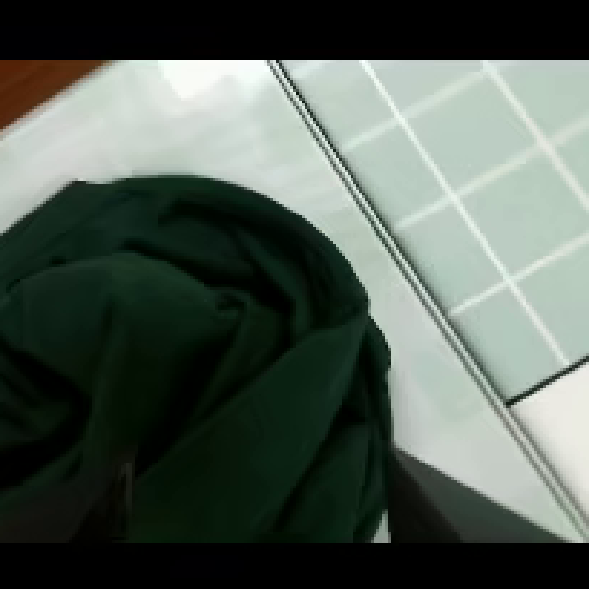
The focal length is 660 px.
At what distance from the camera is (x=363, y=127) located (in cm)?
34.9

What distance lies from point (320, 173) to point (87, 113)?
0.136 meters

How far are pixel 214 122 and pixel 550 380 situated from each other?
21.3 cm

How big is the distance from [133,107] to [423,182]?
0.539 feet

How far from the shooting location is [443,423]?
310 millimetres

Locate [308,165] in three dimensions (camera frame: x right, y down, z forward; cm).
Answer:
(0.7, -6.7, 34.6)

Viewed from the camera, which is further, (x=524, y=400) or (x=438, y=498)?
(x=524, y=400)

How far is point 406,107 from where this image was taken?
349 millimetres

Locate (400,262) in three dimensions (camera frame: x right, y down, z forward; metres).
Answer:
(0.052, -0.015, 0.331)

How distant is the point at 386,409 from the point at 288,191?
0.122 m

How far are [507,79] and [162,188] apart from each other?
7.18 inches

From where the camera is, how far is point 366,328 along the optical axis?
0.321 m

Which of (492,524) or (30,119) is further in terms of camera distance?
(30,119)

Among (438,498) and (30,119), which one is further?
(30,119)

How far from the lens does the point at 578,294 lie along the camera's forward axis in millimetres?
320

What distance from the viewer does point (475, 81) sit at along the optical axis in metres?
0.349

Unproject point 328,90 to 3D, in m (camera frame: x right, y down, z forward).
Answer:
(0.018, -0.107, 0.355)

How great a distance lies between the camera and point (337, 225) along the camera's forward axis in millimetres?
338

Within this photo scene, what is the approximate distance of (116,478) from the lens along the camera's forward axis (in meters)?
0.167

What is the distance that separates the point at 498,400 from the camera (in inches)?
12.19

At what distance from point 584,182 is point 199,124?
195 mm
